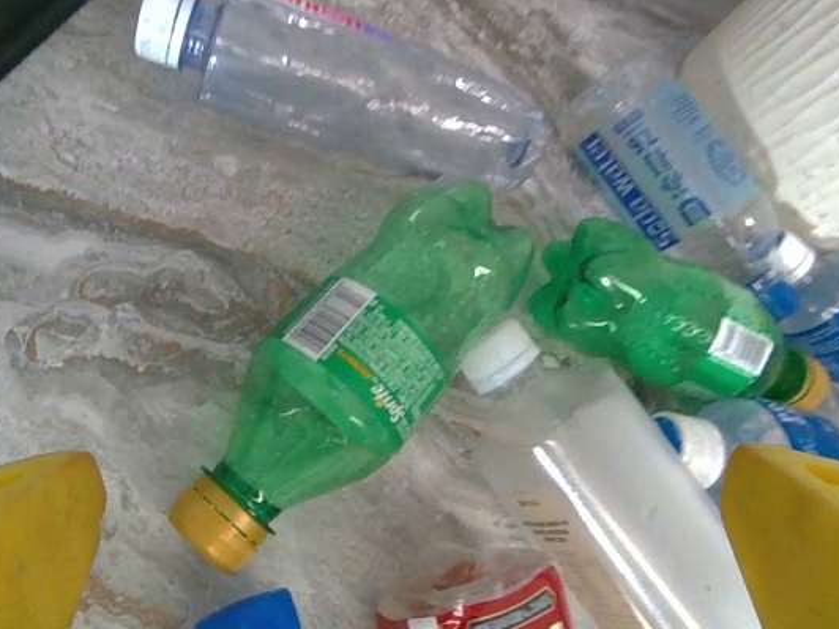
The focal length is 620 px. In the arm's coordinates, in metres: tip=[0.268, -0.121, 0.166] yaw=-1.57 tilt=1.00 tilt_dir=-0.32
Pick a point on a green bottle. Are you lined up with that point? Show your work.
Green bottle: pixel (361, 361)
Going straight down, the gripper lands at: (243, 526)
Offset right in the picture ~ 0.027 m
Offset up in the picture ~ 0.048 m
Picture right, in the arm's axes = (cos(yaw), sin(yaw)) = (cos(-1.57), sin(-1.57)) = (0.001, -1.000)
Picture up, in the arm's axes = (-sin(yaw), cos(yaw)) = (1.000, 0.001)
Move = offset right * picture right + offset up * picture up = 0.027 * (0.001, -1.000) + 0.048 * (1.000, 0.001) = (0.048, -0.027) m
Target = tip + move = (0.268, -0.121) + (0.048, -0.027) = (0.316, -0.148) m
Distance to move = sqrt(0.048**2 + (-0.027)**2) = 0.055 m
Lined up (within 0.02 m)? 0.055 >= 0.02, so no
